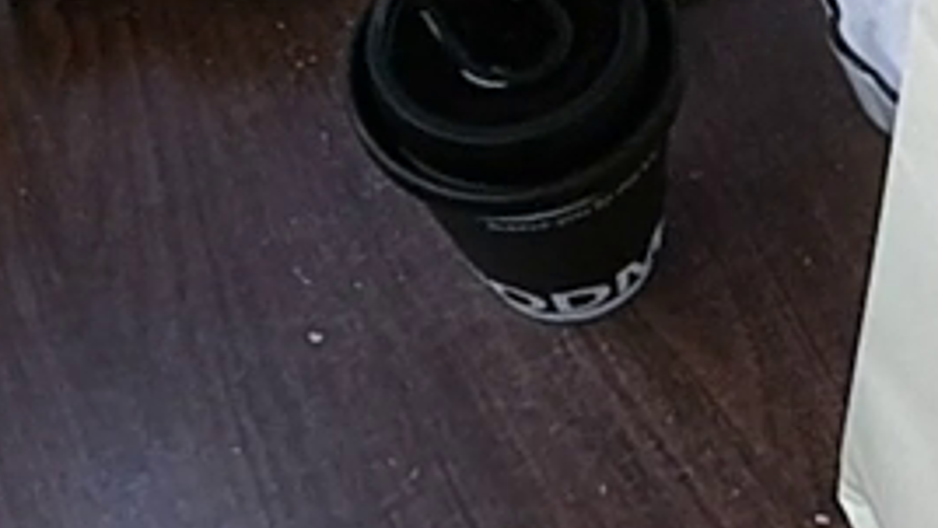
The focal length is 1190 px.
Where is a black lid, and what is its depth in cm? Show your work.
Pixel: (512, 54)
Edge pixels: (355, 54), (670, 54)
Size in the image = 670 - 355 = 315 px
True size ≈ 8.3 cm
Depth = focal length × true size / size in the image = 1190 × 8.3 / 315 = 31.4 cm
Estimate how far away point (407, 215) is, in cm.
42.0
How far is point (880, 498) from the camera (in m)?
0.292
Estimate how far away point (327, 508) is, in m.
0.379
